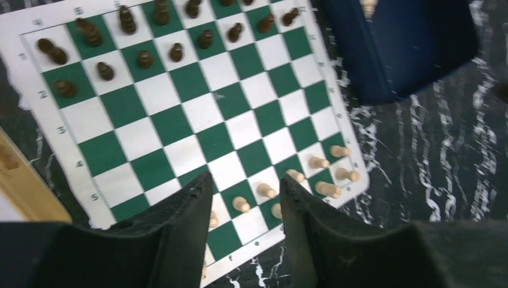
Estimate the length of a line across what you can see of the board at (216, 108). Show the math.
Actual size: about 33.5 cm
Edge pixels: (61, 165), (332, 67)
Apparent size = sqrt((332 - 61)^2 + (165 - 67)^2) = 288 px
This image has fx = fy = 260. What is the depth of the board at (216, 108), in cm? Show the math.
Distance = focal length * actual size / apparent size = 260 * 33.5 / 288 = 30.2 cm
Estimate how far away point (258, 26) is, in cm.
31.1
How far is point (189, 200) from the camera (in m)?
0.098
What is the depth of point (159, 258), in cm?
6.2
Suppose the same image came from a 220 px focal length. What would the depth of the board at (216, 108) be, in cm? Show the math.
Distance = focal length * actual size / apparent size = 220 * 33.5 / 288 = 25.6 cm
